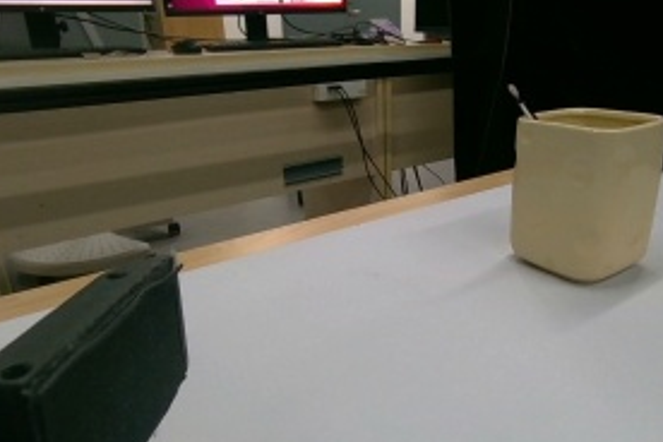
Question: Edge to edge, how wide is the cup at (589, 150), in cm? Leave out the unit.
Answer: 10.0

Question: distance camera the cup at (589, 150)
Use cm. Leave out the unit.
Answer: 32.8

